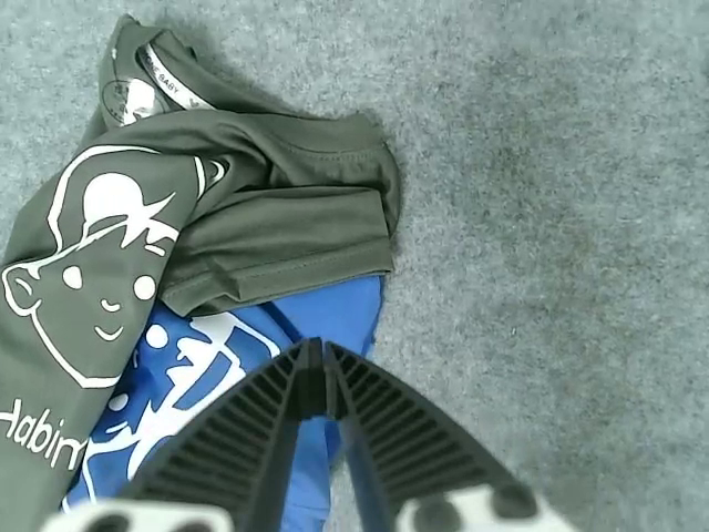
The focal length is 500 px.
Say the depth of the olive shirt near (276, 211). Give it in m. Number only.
0.247
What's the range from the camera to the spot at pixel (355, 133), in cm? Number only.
25.9
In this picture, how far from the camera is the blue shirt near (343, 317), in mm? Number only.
250
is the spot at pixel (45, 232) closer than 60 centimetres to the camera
Yes
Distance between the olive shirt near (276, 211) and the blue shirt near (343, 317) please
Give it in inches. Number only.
2.5
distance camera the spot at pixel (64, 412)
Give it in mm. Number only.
233
